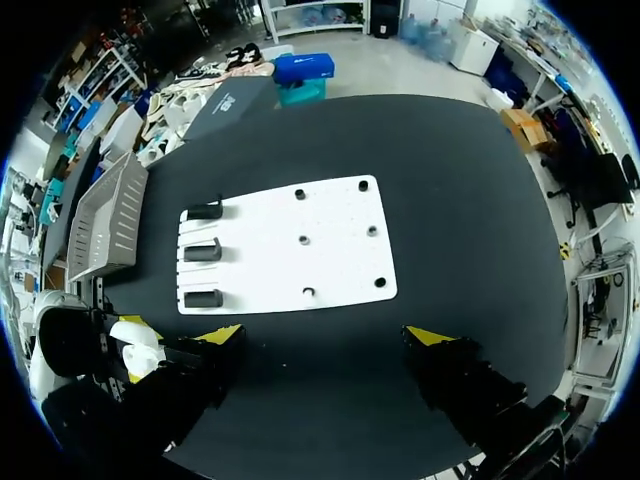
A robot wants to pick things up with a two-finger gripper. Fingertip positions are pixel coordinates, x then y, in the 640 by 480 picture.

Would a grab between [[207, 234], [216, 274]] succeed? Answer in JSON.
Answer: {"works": true}

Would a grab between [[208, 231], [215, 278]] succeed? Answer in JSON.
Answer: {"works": true}

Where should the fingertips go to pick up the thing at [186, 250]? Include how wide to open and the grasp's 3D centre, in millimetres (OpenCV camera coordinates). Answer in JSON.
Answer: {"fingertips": [[210, 240], [210, 270]], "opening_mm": 42, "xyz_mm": [-153, 5, 253]}

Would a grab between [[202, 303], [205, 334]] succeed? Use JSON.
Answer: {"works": false, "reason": "finger_hits_object"}

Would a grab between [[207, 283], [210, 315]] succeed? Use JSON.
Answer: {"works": true}

